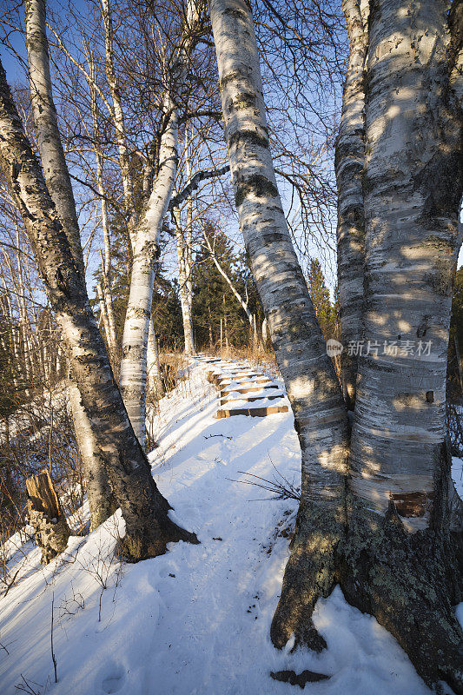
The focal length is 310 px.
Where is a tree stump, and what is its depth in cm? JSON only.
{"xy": [46, 516], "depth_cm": 223.2}
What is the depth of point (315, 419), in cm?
152.4
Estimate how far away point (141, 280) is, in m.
2.93
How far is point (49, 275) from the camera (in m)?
1.85
